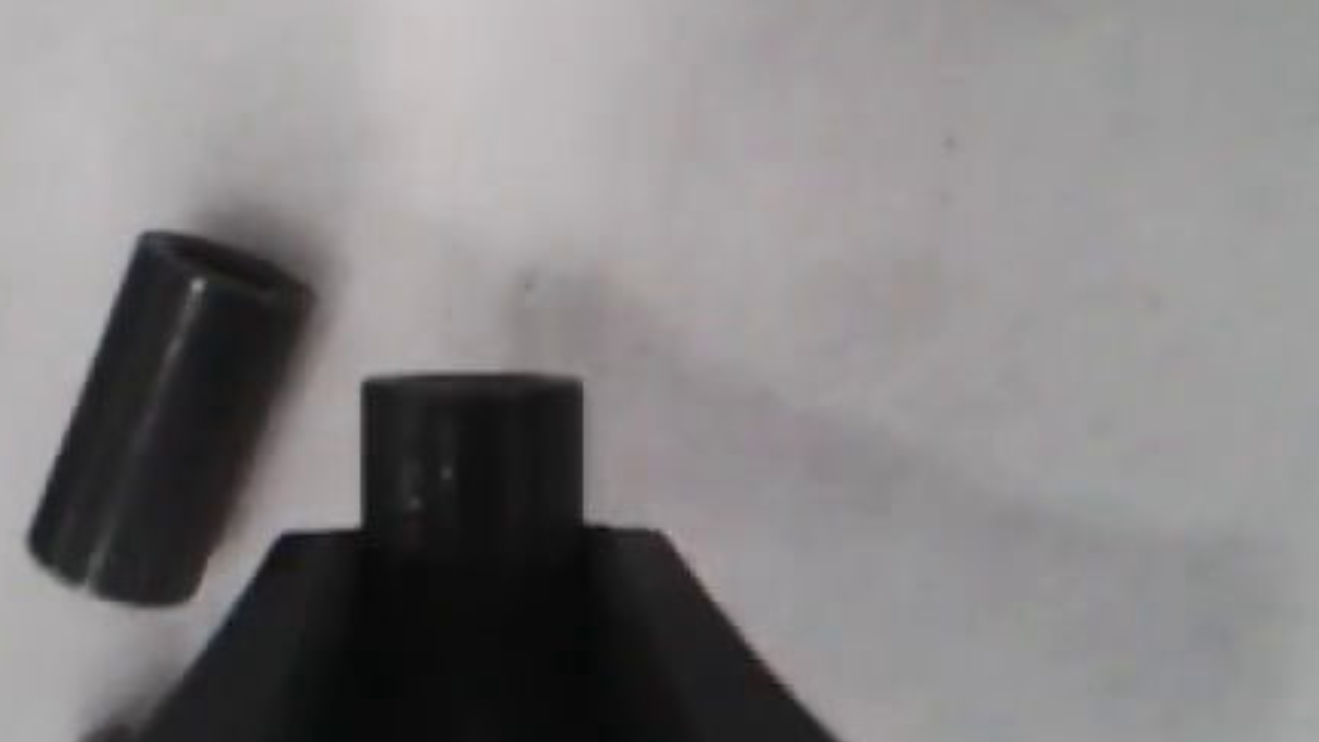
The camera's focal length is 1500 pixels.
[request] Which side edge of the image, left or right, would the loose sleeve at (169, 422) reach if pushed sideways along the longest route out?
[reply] right
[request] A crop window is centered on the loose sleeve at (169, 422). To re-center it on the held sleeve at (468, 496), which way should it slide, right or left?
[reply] right
